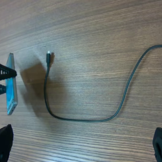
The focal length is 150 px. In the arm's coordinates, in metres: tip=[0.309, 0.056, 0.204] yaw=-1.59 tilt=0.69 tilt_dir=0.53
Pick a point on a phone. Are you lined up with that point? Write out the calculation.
Phone: pixel (10, 87)
Going straight down, the gripper lands at: (126, 112)
Error right in the picture ~ -0.246 m
Error up in the picture ~ 0.051 m
Picture right, in the arm's axes = (cos(yaw), sin(yaw)) = (cos(-1.59), sin(-1.59)) = (-0.019, -1.000)
Picture up, in the arm's axes = (-sin(yaw), cos(yaw)) = (1.000, -0.019)
Move = error right * picture right + error up * picture up = -0.246 * (-0.019, -1.000) + 0.051 * (1.000, -0.019) = (0.056, 0.245) m
Goal = tip + move = (0.309, 0.056) + (0.056, 0.245) = (0.365, 0.301) m
Distance to move = sqrt(0.056**2 + 0.245**2) = 0.251 m
Lined up (within 0.02 m)? 0.251 >= 0.02, so no
